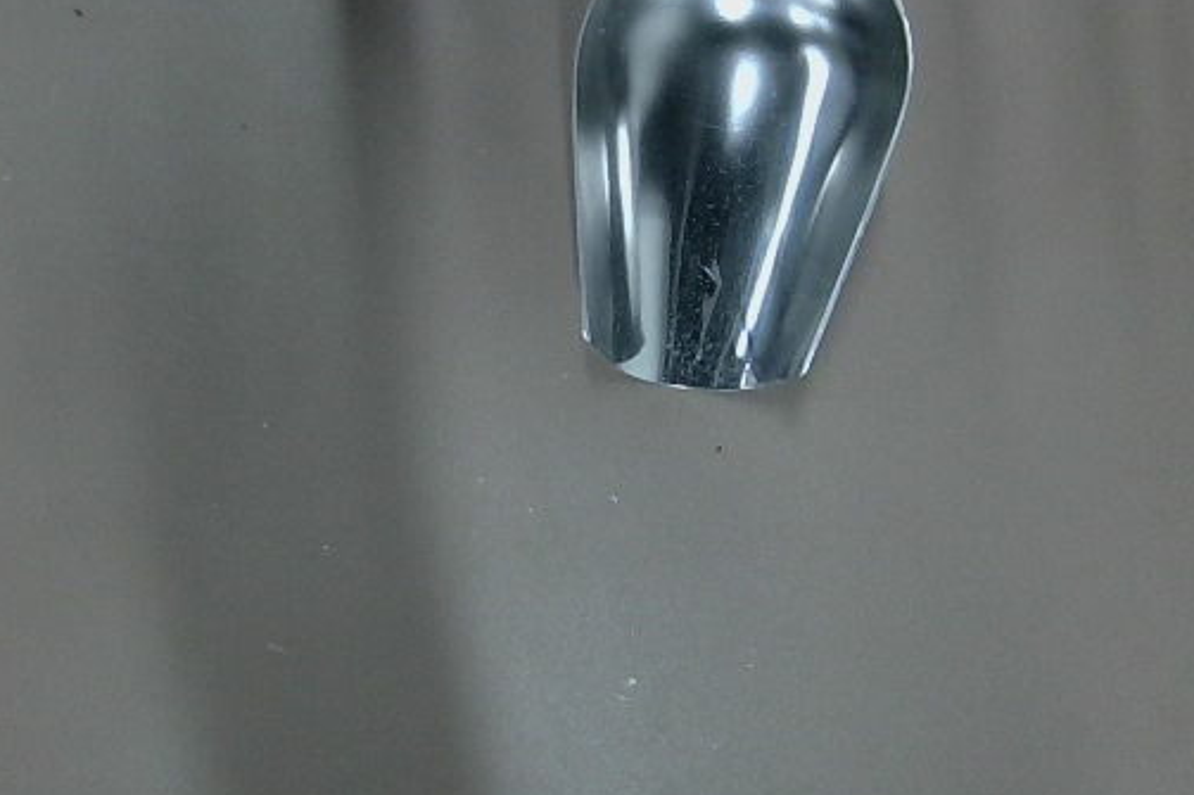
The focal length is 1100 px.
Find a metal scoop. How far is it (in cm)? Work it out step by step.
Pixel: (746, 43)
Endpoints: (580, 37), (907, 37)
Size in the image = 907 − 580 = 327 px
Physical size ≈ 9.6 cm
Distance = focal length × physical size ÷ size in the image = 1100 × 9.6 ÷ 327 = 32.3 cm
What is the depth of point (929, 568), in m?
0.36
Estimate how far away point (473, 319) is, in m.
0.36
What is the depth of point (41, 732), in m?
0.35
